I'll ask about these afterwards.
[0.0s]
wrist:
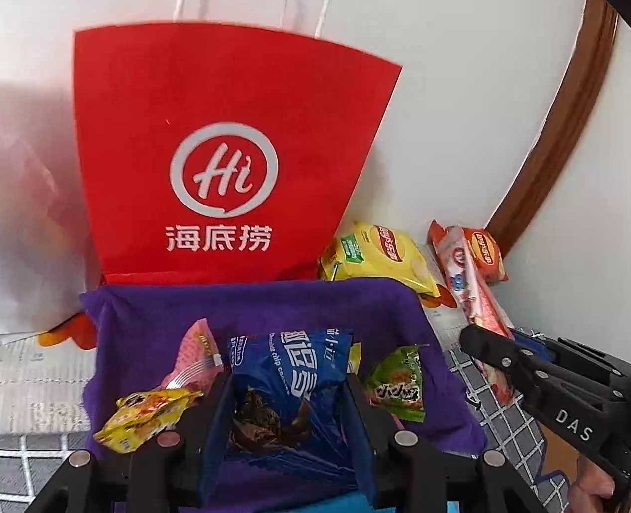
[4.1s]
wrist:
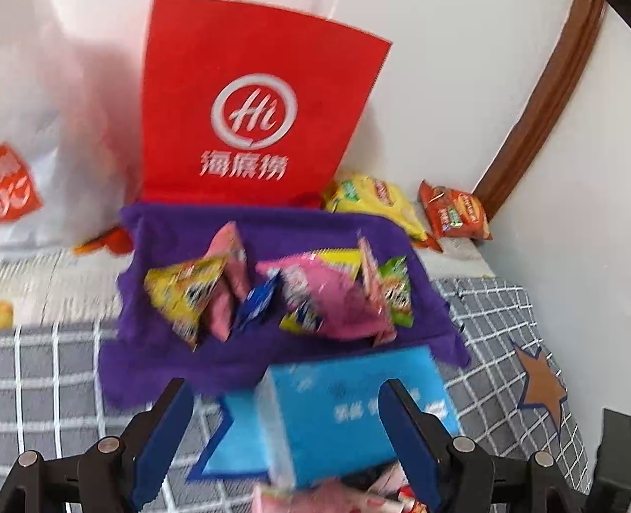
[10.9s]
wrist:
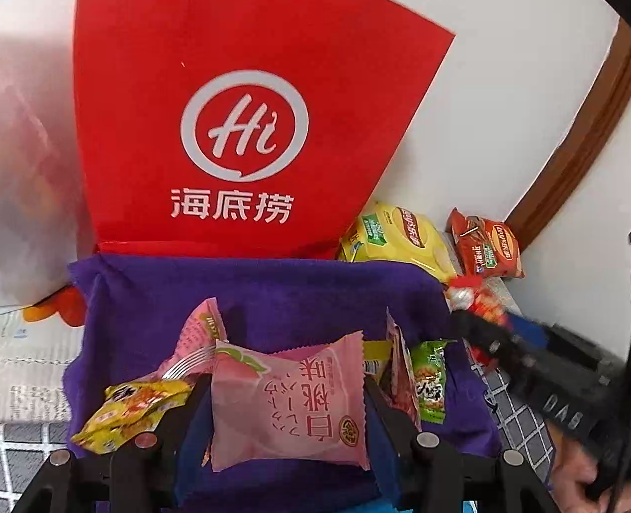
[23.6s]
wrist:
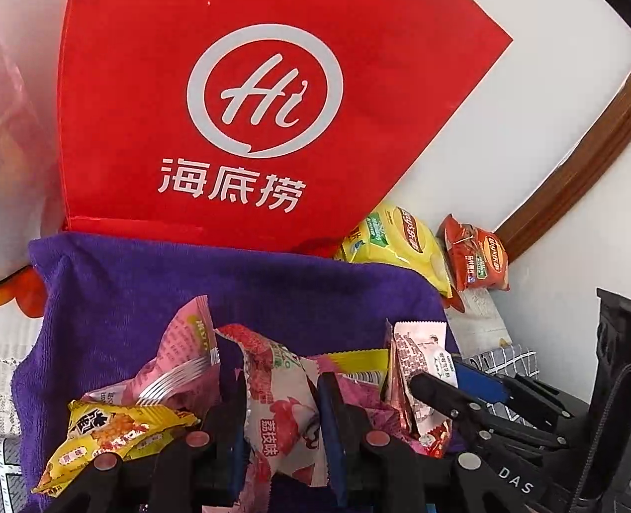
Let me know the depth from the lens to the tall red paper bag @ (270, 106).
15.4 centimetres.
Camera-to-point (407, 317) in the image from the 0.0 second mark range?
34.0 centimetres.
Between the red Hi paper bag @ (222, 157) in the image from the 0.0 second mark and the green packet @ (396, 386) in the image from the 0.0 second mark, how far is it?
24.5 centimetres.
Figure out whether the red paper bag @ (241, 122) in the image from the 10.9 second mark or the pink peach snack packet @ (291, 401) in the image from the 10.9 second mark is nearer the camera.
The pink peach snack packet.
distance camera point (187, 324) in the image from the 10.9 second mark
18.4 centimetres.
